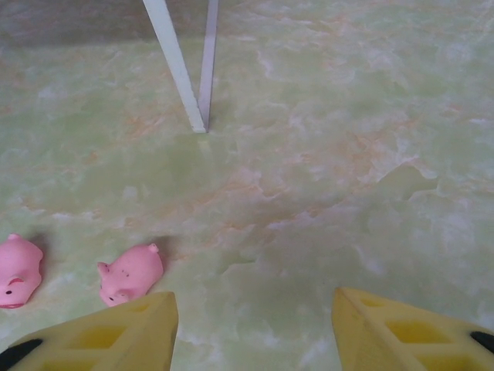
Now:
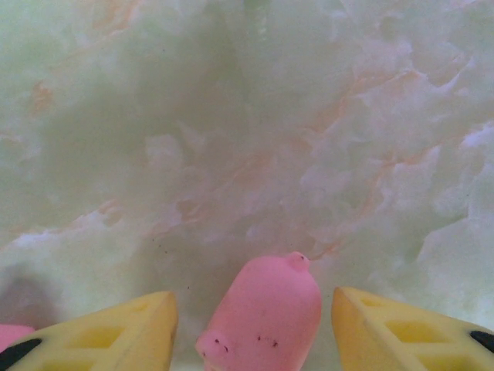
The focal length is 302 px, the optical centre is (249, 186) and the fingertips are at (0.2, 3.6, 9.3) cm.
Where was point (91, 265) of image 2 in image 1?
[78, 234]
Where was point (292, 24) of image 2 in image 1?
[210, 152]
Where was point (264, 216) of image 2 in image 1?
[159, 234]
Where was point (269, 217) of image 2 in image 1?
[162, 235]
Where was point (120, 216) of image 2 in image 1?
[99, 216]
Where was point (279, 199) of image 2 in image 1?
[170, 228]
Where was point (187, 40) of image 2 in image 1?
[161, 148]
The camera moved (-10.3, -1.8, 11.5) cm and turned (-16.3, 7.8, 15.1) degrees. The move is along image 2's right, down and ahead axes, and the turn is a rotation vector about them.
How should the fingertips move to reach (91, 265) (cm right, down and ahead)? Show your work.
In image 1: (78, 234)
Lens distortion: small
Corrected for the turn = (78, 234) rotated by (16.3, -7.8, -15.1) degrees = (34, 200)
Disparity in y = 200 − 265 = -65 px
Pixels from centre = 200 − 186 = 14 px
Depth = (focal length × move down − pixels from centre × move ahead) / disparity = (302 × (-1.8) − 14 × 11.5) / (-65) = (-543.6 − 161) / (-65) = -704.6 / (-65) = 10.8 cm
Right of the camera = (x − centre x) × depth / focal length = (91 − 249) × 10.8 / 302 = -5.7 cm
Down from the camera = (y − centre y) × depth / focal length = (265 − 186) × 10.8 / 302 = 2.8 cm
Offset = (right, down, depth) − fingertips = (-5.7, 2.8, 10.8) − (0.2, 3.6, 9.3) = (-5.9, -0.8, 1.5) cm
Between the fingers? no
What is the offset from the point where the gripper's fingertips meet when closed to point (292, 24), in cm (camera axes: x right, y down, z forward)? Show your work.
In image 1: (210, 152)
Lens distortion: small
Corrected for the turn = (210, 152) rotated by (16.3, -7.8, -15.1) degrees = (142, 77)
Disparity in x = 142 − 292 = -150 px
Pixels from centre = 142 − 249 = -107 px
Depth = (focal length × move right − pixels from centre × move ahead) / disparity = (302 × (-10.3) − (-107) × 11.5) / (-150) = (-3110.6 − (-1230.5)) / (-150) = -1880.1 / (-150) = 12.5 cm
Right of the camera = (x − centre x) × depth / focal length = (292 − 249) × 12.5 / 302 = 1.8 cm
Down from the camera = (y − centre y) × depth / focal length = (24 − 186) × 12.5 / 302 = -6.7 cm
Offset = (right, down, depth) − fingertips = (1.8, -6.7, 12.5) − (0.2, 3.6, 9.3) = (1.6, -10.3, 3.2) cm
Between the fingers? no
